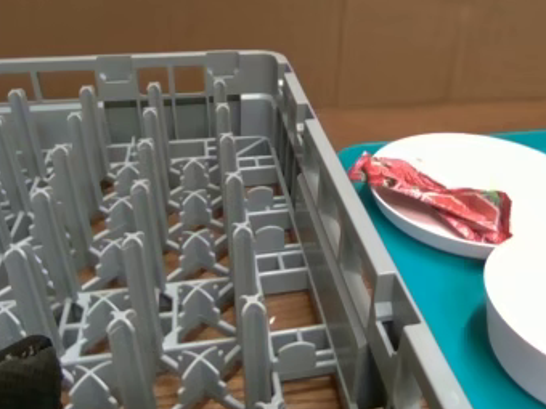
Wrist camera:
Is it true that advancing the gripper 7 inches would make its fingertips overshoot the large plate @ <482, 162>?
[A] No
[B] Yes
A
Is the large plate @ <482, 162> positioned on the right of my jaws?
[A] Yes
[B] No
A
